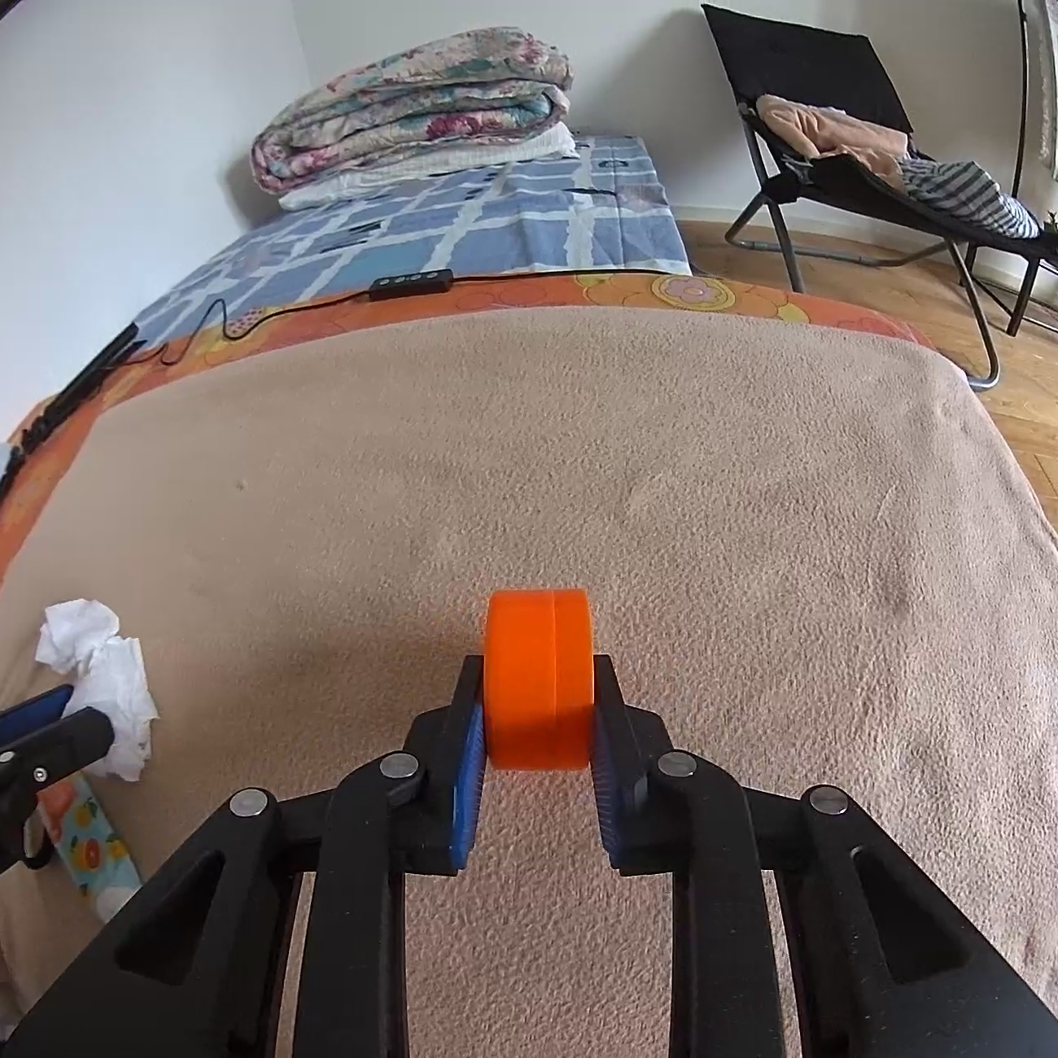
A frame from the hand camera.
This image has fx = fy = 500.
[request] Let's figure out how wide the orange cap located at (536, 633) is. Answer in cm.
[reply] 2.3cm
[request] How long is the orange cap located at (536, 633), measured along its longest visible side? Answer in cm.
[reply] It's 4.1cm long.
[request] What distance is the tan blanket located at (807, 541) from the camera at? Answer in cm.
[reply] 15.9cm from the camera.
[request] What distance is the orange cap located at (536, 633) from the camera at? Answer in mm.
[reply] It's about 108mm away.
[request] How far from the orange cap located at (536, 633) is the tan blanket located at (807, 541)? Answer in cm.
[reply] Roughly 11.0cm.
